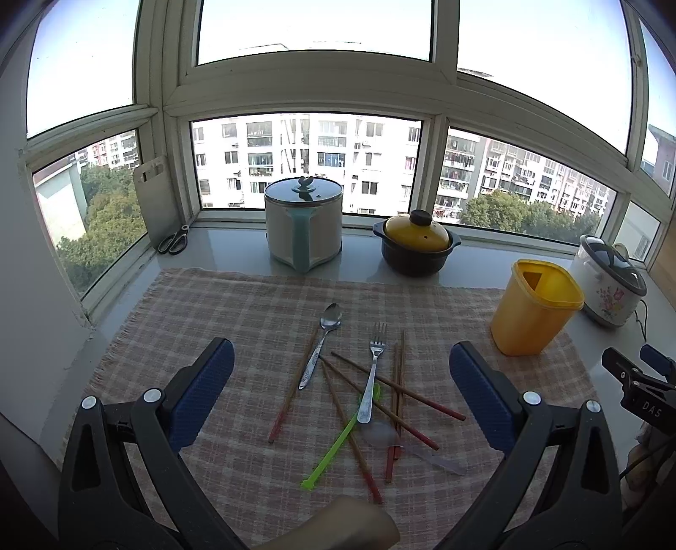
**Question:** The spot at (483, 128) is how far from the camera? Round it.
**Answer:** Around 51 centimeters

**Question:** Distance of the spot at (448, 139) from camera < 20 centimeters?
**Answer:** No

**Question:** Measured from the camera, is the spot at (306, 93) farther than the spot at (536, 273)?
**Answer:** Yes

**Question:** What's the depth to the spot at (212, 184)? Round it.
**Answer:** Around 69 centimeters

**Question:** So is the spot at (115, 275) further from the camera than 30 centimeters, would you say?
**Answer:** Yes

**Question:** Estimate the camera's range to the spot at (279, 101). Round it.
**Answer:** Around 50 centimeters

